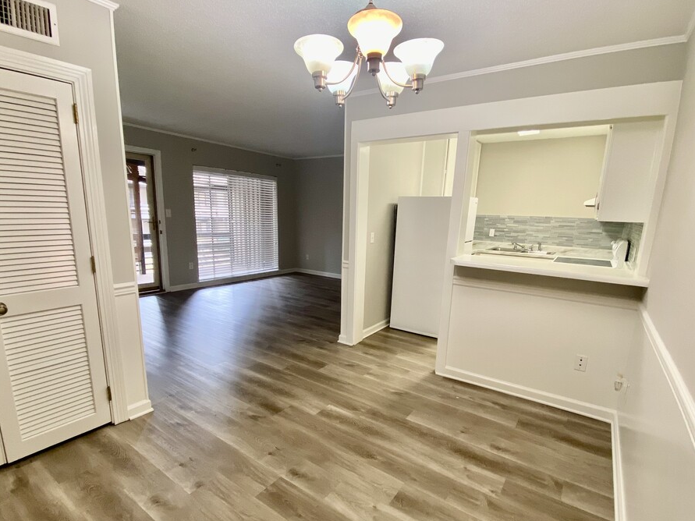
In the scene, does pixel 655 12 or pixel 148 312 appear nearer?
pixel 655 12

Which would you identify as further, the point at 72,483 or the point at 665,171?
the point at 665,171

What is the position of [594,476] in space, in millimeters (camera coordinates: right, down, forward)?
(1344, 1178, 1786)

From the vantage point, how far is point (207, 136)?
5.72 metres

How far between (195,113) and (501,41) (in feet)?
11.3

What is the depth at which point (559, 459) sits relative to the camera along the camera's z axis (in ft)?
6.26

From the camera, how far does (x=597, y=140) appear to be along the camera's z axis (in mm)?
3700

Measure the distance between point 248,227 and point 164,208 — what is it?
5.61 feet

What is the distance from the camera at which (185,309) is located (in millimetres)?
4799

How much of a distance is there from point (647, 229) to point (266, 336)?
11.1ft

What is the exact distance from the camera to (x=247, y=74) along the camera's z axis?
293cm

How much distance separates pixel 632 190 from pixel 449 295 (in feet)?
4.56

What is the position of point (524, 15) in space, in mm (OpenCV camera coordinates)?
(948, -1299, 1950)

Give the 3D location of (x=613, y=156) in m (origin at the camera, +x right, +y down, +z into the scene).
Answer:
(1.82, -0.70, 2.42)

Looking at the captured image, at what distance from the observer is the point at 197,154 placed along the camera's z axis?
6005mm

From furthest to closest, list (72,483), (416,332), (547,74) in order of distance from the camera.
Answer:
1. (416,332)
2. (547,74)
3. (72,483)

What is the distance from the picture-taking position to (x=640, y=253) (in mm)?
2181

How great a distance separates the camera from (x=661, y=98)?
6.85 ft

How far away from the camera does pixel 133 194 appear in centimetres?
544

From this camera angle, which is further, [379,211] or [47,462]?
[379,211]

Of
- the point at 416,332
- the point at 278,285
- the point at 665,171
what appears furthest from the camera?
the point at 278,285

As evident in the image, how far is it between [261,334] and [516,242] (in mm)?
3182

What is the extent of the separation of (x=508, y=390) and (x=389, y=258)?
2.03 meters
